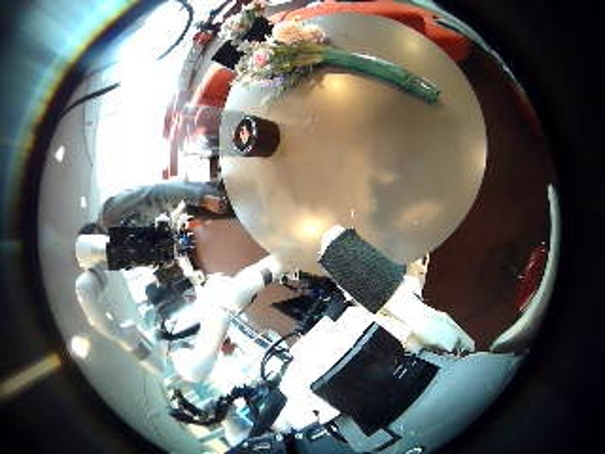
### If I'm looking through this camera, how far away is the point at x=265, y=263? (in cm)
approximately 51 cm

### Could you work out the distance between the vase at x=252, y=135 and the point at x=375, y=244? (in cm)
approximately 41 cm

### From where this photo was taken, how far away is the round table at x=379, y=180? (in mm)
approximately 265 mm

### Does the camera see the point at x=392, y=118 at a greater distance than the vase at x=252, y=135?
no

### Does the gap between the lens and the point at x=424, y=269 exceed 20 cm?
yes

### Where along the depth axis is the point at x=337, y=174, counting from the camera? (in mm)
approximately 315 mm

